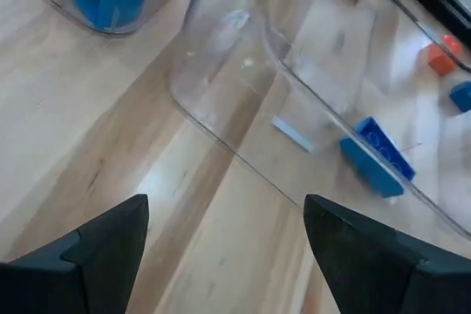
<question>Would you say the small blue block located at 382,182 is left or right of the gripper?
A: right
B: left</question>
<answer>A</answer>
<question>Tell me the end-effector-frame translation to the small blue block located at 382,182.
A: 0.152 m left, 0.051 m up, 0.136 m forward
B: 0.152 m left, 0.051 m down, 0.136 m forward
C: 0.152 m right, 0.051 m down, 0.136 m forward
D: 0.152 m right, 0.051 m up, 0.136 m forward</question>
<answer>C</answer>
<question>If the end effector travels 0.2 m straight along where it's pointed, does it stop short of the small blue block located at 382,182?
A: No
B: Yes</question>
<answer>A</answer>
